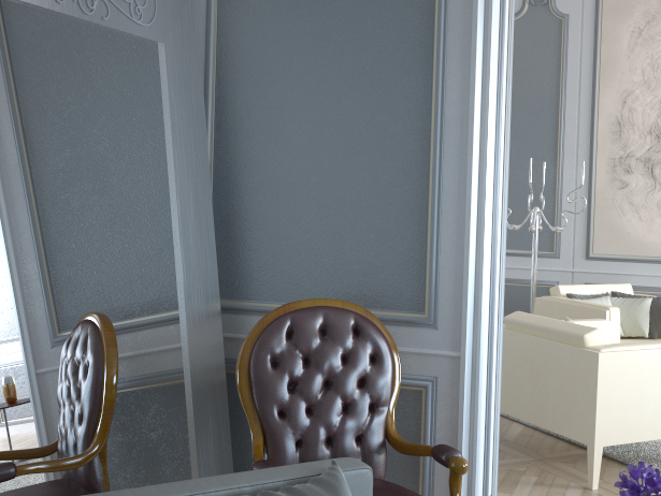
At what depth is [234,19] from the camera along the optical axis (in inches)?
124

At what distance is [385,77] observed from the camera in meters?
2.97

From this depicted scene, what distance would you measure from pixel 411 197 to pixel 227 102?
0.70 metres

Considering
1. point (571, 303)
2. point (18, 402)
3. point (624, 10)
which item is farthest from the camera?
point (624, 10)

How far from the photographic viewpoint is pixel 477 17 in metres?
2.84

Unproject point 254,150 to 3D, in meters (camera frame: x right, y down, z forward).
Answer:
(-0.25, -0.32, 3.14)

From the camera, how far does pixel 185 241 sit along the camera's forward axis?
9.60 feet

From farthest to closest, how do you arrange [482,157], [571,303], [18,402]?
[571,303]
[482,157]
[18,402]

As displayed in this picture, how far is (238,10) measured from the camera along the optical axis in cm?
314

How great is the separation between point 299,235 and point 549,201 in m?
3.65

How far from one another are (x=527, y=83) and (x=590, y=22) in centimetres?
58

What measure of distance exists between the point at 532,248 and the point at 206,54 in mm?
3282

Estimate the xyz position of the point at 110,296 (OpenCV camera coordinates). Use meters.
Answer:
(-0.58, 0.13, 2.57)

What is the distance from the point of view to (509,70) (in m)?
3.06

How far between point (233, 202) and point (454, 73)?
0.84 meters

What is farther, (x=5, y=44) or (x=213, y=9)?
(x=213, y=9)

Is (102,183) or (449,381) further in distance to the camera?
(449,381)

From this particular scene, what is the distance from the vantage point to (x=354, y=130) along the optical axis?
9.88ft

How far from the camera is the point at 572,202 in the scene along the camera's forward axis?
229 inches

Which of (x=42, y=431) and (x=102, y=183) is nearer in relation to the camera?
(x=42, y=431)

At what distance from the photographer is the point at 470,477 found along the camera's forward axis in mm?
2942

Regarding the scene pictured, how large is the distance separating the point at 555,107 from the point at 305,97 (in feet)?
12.0

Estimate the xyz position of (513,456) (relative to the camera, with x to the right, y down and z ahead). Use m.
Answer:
(0.81, 0.93, 4.20)
